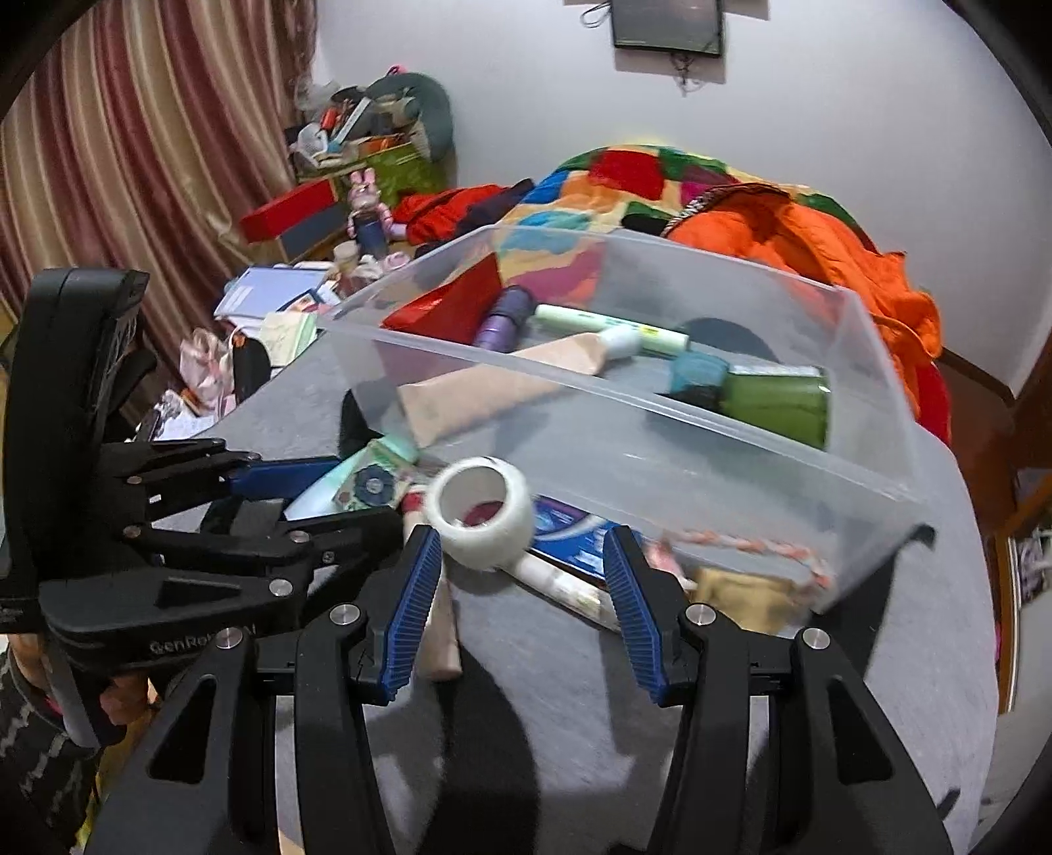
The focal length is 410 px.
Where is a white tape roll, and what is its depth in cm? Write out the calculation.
Pixel: (473, 482)
Endpoints: (464, 460), (495, 565)
Size in the image = √((495 - 464)² + (565 - 460)²) = 109 px
Actual size ≈ 4.0 cm
Distance from the camera = focal length · actual size / size in the image = 410 · 4.0 / 109 = 15.0 cm
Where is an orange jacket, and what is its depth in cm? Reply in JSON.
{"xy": [747, 221], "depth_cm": 39.4}
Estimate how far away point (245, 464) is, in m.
0.154
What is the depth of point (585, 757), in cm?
10.1
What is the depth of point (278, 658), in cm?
6.3
